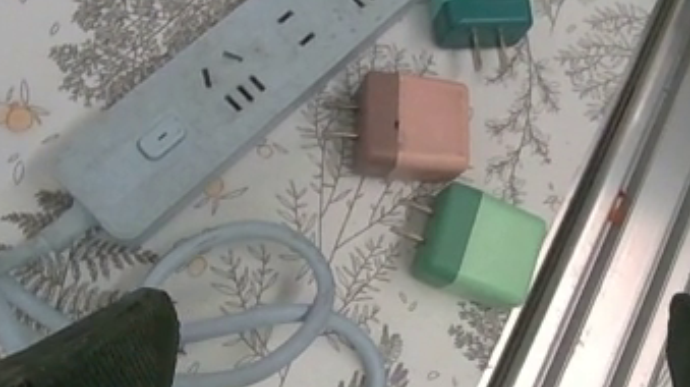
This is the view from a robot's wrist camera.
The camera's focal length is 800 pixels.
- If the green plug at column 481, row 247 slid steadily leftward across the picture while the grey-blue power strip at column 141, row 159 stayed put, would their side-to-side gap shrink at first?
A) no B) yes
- B)
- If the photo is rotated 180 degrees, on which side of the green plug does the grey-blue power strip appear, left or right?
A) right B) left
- A)
